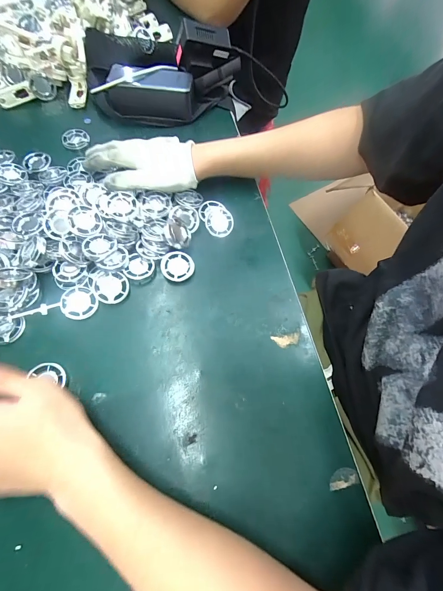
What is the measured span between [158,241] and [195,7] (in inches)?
25.89

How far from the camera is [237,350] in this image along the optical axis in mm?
327

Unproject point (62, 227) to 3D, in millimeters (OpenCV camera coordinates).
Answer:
(-194, -82, 340)

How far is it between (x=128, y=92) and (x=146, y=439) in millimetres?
496

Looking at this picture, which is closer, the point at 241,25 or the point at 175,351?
the point at 175,351

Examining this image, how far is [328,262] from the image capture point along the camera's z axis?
51.65 inches

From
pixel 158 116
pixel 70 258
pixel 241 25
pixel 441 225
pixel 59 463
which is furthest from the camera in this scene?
pixel 241 25

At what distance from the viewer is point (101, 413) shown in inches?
11.43

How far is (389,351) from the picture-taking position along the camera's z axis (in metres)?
0.351

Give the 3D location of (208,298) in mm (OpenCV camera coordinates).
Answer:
(-17, 3, 348)

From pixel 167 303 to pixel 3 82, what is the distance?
1.691ft

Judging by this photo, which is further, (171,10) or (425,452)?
(171,10)

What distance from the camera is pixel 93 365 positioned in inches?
12.13

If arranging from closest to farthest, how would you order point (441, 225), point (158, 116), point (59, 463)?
1. point (59, 463)
2. point (441, 225)
3. point (158, 116)

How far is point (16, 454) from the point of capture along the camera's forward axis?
21.9 centimetres

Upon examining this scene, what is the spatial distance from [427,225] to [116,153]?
1.254 ft

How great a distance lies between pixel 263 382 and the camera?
0.312 m

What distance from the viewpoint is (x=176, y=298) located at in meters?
0.345

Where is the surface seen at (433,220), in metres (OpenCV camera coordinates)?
(0.214, -0.076, 0.281)

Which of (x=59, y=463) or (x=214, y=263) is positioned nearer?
(x=59, y=463)

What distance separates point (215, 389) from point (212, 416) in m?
0.028

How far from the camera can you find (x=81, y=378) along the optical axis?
0.302 m

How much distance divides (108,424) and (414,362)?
1.141ft
